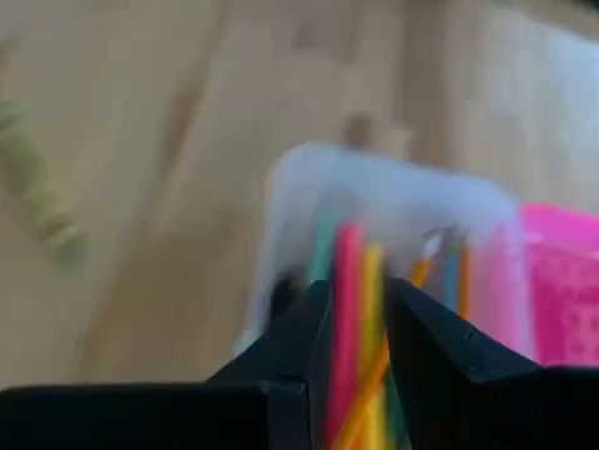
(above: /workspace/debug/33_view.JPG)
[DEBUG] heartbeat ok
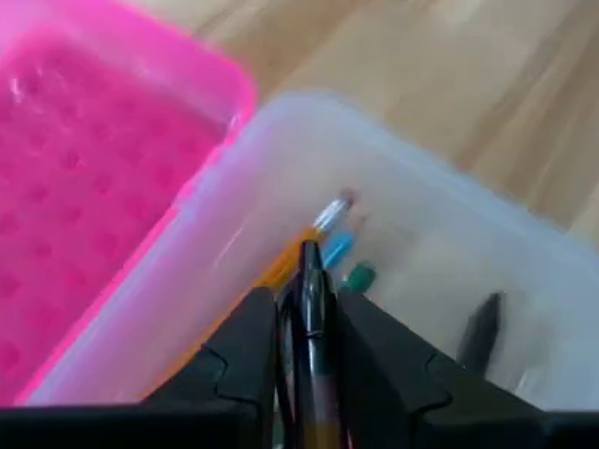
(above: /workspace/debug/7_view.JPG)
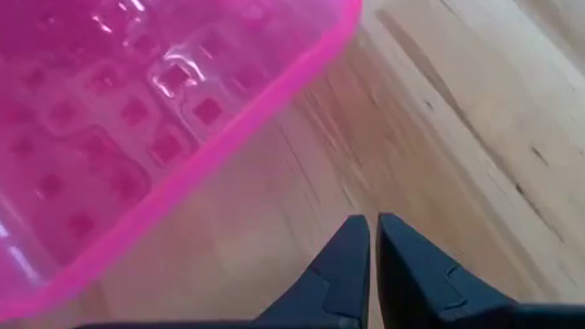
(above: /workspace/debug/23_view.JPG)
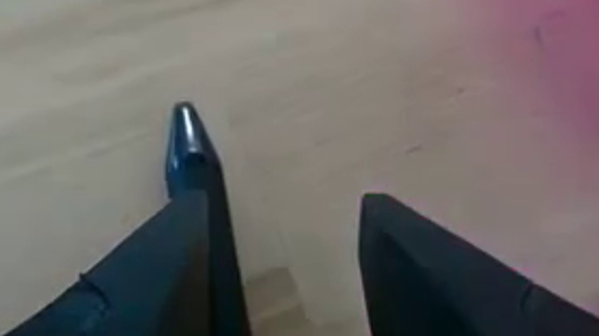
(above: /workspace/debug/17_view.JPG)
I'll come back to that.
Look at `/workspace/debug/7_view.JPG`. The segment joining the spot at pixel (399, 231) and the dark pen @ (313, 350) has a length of 112 millimetres.
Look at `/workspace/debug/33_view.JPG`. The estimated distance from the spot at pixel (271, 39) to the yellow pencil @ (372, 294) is 178 millimetres.
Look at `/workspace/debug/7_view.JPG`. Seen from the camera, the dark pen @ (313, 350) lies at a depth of 88 millimetres.
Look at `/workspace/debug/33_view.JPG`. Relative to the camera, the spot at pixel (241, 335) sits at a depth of 190 millimetres.
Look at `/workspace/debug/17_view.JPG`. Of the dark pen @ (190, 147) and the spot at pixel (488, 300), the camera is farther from the dark pen @ (190, 147).
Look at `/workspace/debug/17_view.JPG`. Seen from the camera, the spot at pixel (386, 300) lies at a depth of 95 millimetres.
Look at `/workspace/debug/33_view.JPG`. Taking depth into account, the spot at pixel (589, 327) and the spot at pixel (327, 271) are 165 millimetres apart.
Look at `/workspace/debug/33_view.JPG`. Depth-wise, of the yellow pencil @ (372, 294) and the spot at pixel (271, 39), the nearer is the yellow pencil @ (372, 294).
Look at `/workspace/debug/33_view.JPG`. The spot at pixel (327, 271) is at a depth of 209 millimetres.
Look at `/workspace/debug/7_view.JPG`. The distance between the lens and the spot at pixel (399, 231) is 192 millimetres.
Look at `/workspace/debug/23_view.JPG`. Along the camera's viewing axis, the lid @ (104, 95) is 144 millimetres out.
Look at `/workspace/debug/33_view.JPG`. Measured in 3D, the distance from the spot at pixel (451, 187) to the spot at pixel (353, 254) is 64 millimetres.
